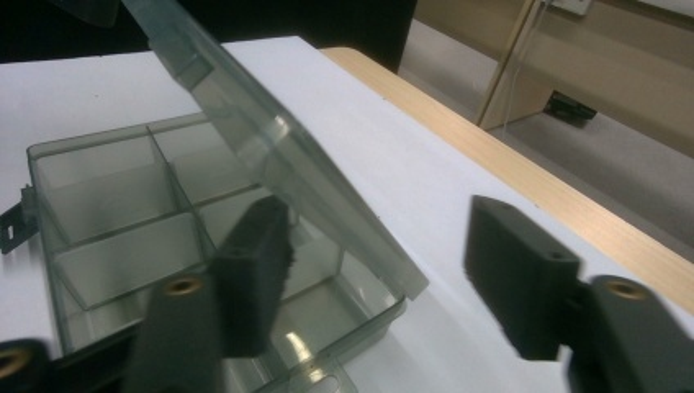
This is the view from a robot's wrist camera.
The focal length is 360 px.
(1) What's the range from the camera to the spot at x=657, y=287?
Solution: approx. 0.28 metres
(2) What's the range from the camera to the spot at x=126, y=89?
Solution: approx. 0.34 metres
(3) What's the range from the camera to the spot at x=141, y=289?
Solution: approx. 0.19 metres
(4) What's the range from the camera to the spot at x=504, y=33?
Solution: approx. 1.49 metres
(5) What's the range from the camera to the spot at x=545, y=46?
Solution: approx. 1.41 metres
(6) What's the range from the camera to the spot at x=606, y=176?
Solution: approx. 1.60 metres
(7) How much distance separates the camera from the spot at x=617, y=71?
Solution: approx. 1.24 metres
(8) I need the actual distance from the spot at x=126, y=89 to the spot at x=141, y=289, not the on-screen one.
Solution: approx. 0.24 metres
